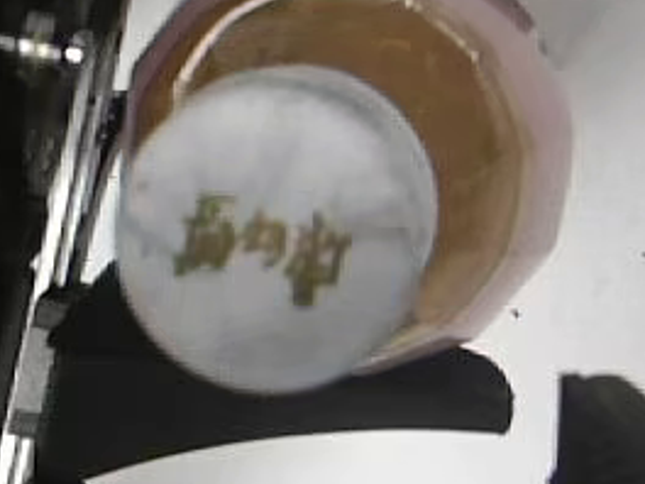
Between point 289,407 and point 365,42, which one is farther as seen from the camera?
point 289,407

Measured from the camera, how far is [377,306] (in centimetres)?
10.3

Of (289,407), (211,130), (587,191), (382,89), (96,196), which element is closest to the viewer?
(211,130)

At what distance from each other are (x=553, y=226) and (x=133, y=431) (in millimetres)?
63

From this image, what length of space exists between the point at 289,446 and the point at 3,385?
0.578ft

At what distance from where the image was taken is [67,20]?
14.5cm

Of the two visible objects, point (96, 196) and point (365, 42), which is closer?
point (365, 42)

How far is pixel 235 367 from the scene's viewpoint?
0.10m

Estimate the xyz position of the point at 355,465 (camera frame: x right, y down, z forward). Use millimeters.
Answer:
(9, 63, 339)

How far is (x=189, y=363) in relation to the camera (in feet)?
0.35

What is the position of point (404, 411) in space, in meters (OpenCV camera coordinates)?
(0.011, 0.024, 0.168)

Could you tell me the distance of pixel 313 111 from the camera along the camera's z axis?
10.2cm

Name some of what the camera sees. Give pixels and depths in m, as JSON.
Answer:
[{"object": "cap", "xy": [274, 233], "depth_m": 0.102}]

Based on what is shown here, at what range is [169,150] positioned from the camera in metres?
0.10

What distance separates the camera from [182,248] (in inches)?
4.09

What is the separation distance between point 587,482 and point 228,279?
0.04 m

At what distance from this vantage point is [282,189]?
0.335 ft

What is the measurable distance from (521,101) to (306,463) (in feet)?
0.70
